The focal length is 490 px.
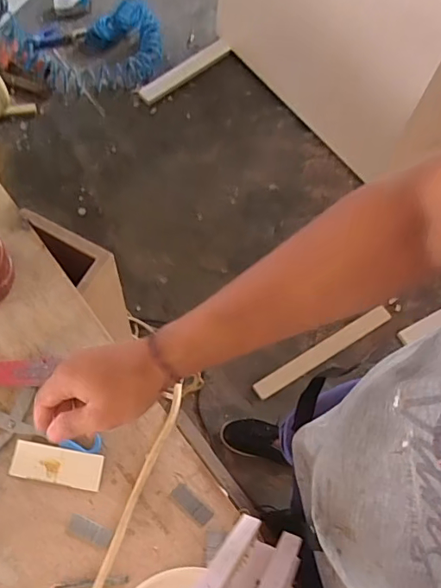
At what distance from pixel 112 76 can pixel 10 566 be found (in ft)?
5.96

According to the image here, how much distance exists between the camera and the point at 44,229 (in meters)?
0.81

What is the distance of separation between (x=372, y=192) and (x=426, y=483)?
0.677 ft

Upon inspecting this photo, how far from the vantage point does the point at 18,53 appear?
1889mm

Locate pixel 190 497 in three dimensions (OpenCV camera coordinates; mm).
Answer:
(-34, 225, 485)

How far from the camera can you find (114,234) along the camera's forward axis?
1652mm

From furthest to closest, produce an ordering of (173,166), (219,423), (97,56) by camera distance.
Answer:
(97,56) → (173,166) → (219,423)

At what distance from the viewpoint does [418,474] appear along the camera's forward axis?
0.31 m

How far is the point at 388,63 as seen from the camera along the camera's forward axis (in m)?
1.67

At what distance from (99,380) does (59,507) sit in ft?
0.65

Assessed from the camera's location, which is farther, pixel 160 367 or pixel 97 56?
pixel 97 56

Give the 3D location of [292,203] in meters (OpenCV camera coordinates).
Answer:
(0.227, -0.255, 1.800)

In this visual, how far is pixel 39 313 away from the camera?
57.8 centimetres

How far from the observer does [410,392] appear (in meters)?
0.33

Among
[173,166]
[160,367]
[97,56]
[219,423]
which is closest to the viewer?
[160,367]

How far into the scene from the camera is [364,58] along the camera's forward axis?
1684mm

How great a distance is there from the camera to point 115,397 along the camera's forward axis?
1.223 ft

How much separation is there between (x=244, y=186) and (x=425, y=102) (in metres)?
0.56

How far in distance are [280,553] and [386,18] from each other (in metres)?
1.52

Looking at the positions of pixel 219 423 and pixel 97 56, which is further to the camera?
pixel 97 56

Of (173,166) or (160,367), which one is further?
(173,166)

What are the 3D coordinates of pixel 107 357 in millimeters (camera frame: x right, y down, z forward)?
(-93, 57, 380)

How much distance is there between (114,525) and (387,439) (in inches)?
11.72
